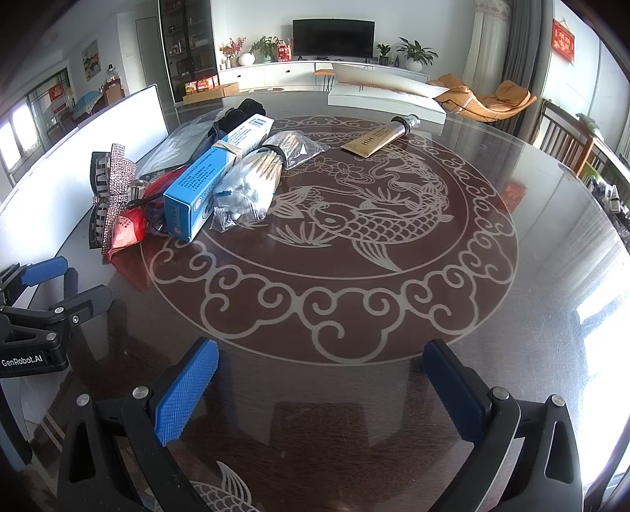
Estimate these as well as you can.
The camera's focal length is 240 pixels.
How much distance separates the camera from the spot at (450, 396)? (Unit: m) roughly 0.075 meters
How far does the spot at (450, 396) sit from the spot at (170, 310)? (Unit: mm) roughly 149 millimeters
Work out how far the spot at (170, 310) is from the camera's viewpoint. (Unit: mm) roughly 122 millimeters
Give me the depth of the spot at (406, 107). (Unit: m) roughly 0.319 meters
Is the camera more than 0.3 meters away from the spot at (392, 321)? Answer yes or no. no
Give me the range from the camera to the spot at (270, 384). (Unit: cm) roughly 10.2 centimeters
